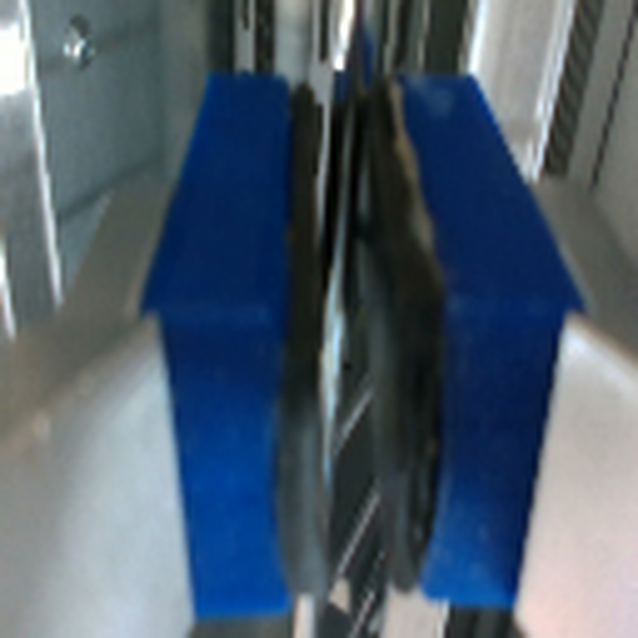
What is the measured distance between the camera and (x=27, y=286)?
123 mm

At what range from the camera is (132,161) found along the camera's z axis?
15.4cm

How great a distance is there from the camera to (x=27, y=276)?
0.123 meters

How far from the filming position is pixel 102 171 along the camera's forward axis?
0.476ft
